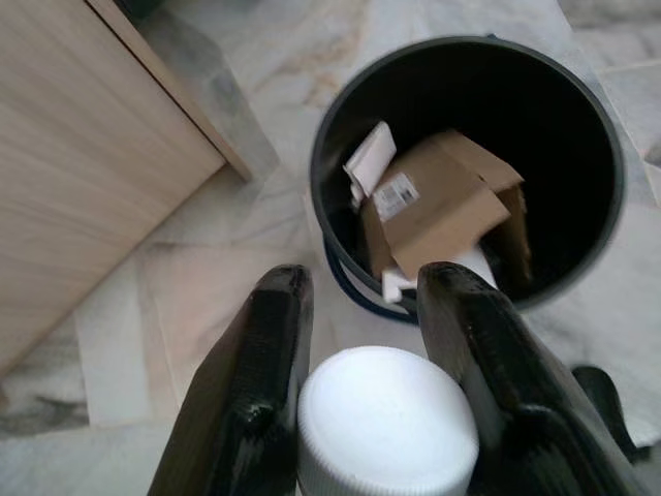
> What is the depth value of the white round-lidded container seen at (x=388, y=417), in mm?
About 63 mm.
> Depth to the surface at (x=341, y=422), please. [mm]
About 62 mm.
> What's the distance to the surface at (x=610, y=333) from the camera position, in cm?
About 59.0 cm.
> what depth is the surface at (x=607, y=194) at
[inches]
About 14.9 in.
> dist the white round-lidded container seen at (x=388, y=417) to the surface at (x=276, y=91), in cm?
About 78.5 cm.
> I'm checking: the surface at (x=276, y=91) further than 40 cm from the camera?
Yep.
